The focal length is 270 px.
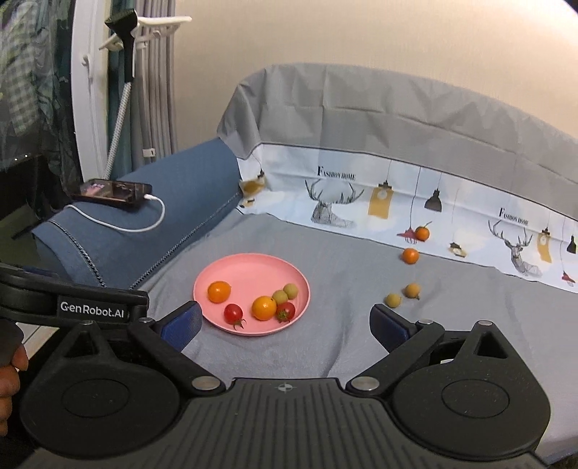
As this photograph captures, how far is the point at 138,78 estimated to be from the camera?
682 mm

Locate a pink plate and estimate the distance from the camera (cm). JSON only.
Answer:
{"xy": [253, 269], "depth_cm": 51.9}

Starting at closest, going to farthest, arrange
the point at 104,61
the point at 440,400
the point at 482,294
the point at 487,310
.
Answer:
the point at 440,400 < the point at 487,310 < the point at 482,294 < the point at 104,61

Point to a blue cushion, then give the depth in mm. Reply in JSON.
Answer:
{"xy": [188, 202], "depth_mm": 545}

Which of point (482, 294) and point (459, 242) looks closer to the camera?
point (482, 294)

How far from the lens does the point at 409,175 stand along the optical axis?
709 mm

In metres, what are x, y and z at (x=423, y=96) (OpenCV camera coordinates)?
(0.395, -0.420, 0.629)

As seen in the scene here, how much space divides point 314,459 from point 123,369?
2.04 inches

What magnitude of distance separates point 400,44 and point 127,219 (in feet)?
3.102

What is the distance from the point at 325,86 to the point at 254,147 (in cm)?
28.2

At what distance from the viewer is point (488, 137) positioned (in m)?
0.602

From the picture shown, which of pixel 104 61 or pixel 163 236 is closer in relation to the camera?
pixel 163 236

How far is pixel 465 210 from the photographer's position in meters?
0.698

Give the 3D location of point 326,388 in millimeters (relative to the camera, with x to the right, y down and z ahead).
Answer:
(9, 34, 56)

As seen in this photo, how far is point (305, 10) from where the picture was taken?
27.69 inches

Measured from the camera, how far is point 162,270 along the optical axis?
474mm

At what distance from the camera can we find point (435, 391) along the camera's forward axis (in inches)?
1.94

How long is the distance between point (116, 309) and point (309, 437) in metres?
0.109

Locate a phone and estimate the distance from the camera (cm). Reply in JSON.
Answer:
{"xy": [110, 193], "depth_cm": 39.9}

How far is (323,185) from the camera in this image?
31.06 inches
